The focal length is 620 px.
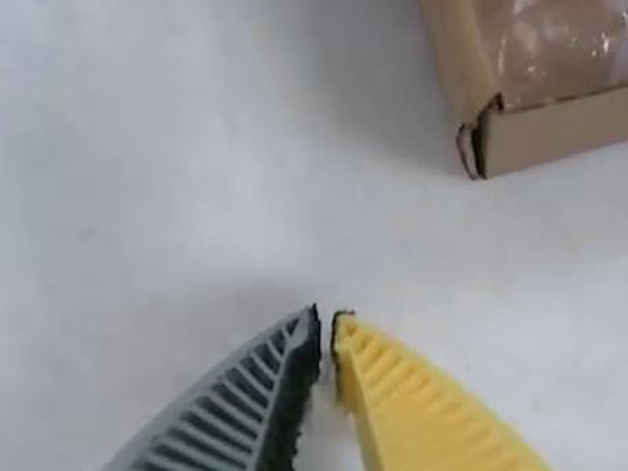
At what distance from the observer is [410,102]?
15.9 cm

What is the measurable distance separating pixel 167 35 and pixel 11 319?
0.289 ft

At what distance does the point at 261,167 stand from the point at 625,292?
0.10 m

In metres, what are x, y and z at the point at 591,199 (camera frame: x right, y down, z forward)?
(0.069, -0.009, 0.150)

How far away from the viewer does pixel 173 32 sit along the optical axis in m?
0.18

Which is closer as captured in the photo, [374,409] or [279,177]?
[374,409]

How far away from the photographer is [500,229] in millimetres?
153

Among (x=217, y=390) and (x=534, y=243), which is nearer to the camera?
(x=217, y=390)

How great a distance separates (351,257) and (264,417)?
0.205 ft

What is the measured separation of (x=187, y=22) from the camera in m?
0.17

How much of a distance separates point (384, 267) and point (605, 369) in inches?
2.29

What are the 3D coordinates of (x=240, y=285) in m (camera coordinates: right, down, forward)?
(-0.019, 0.013, 0.163)

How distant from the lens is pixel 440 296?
0.15 metres

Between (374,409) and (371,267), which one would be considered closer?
(374,409)

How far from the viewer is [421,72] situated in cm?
15.8

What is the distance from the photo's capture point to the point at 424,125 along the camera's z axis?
15.8cm

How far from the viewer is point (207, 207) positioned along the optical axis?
167mm

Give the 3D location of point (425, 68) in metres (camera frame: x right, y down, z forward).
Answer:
(0.029, -0.043, 0.158)

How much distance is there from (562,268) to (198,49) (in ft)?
0.37

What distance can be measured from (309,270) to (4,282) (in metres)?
0.09

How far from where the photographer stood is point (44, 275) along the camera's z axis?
0.18 m
